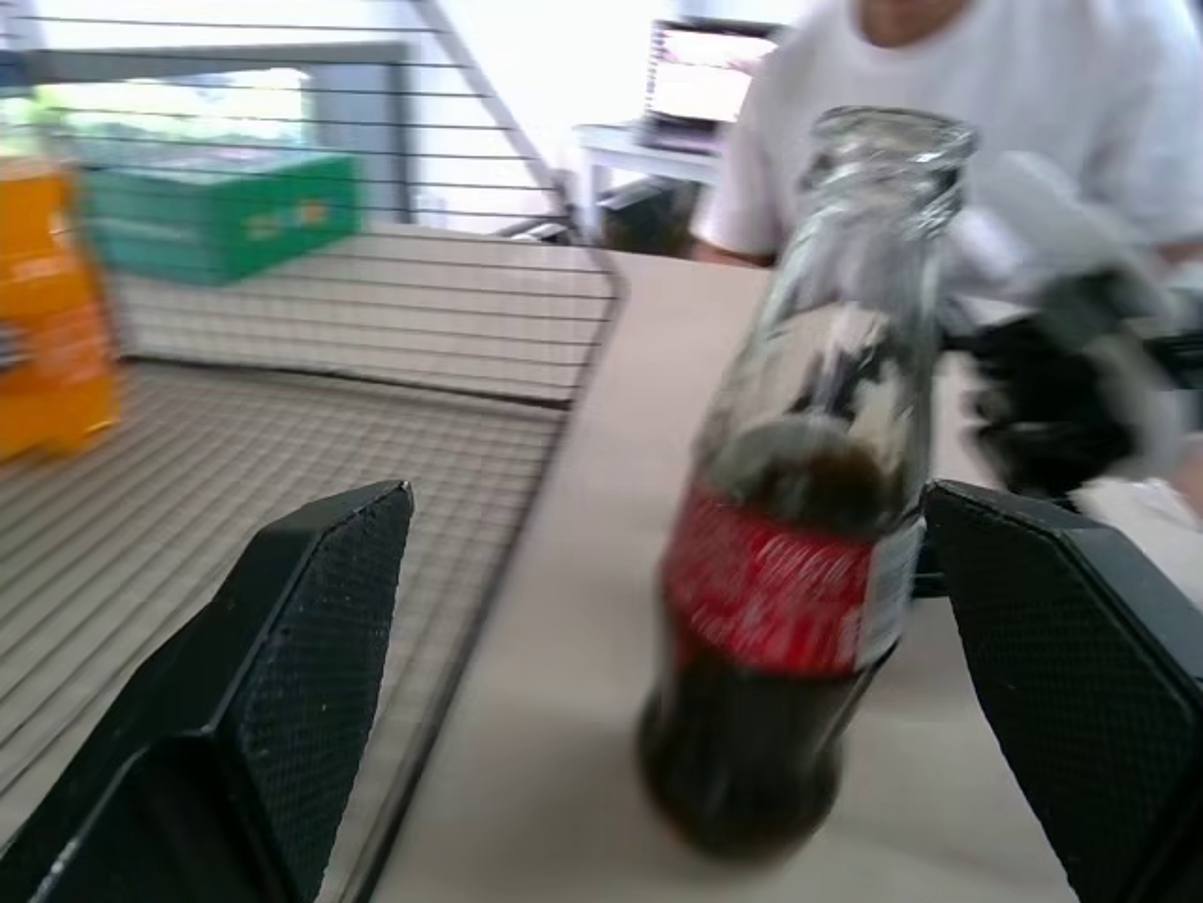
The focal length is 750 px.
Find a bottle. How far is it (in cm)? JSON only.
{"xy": [786, 569], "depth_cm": 14.2}
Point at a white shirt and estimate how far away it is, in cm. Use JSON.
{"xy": [1087, 85], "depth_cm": 71.2}
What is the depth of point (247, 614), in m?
0.064
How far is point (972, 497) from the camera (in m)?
0.092
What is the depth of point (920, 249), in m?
0.133
